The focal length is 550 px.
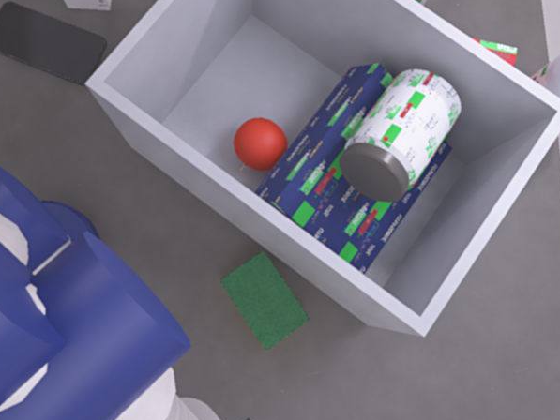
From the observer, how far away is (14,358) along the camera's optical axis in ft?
0.870

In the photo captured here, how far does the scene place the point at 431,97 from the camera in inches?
22.20

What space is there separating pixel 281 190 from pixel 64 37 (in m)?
0.385

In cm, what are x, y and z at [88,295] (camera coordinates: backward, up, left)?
(-30.3, -4.7, 10.5)

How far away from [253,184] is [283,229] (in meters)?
0.234

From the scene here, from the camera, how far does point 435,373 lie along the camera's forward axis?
70.1 centimetres

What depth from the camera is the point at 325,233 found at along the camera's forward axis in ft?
2.056

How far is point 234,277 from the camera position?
663 mm

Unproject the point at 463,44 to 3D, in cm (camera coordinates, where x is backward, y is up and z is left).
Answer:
(-53.4, 15.9, -17.7)

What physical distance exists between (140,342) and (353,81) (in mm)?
435

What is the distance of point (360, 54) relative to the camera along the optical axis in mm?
668

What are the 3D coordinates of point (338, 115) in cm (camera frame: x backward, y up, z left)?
(-61.5, 10.5, -6.5)

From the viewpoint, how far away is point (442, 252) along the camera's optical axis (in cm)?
56.5

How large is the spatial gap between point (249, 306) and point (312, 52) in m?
0.345

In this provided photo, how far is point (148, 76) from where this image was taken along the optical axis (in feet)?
1.929

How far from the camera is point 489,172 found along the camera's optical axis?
0.609 meters
